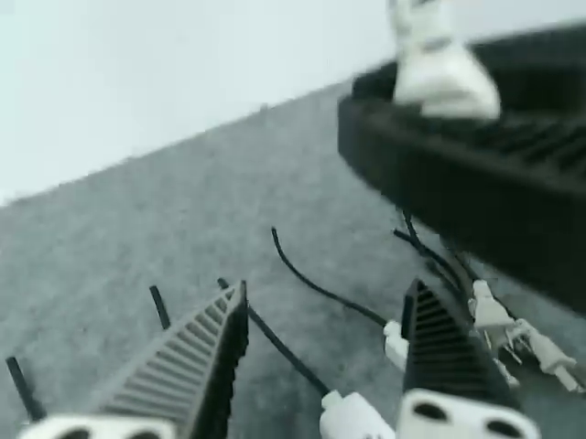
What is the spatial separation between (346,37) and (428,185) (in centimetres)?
61.5

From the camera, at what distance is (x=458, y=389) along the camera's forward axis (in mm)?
80

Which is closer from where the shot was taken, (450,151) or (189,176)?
(450,151)

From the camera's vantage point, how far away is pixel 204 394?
0.261 ft

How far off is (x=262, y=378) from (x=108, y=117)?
1.060ft

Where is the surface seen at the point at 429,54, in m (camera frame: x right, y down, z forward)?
(0.025, -0.030, 0.076)

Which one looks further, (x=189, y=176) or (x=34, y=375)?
(x=189, y=176)

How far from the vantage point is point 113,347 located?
0.286 metres

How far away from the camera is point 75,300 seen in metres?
0.318

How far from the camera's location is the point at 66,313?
309 mm

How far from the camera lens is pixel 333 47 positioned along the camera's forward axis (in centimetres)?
60.8

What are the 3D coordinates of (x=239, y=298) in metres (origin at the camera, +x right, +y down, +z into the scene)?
(-0.014, 0.021, 0.111)

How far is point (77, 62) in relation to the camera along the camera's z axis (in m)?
0.393

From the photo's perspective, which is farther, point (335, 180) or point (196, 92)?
point (196, 92)

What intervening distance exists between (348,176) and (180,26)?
24.0cm

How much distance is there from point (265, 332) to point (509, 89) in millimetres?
239

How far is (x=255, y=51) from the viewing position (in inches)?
20.53
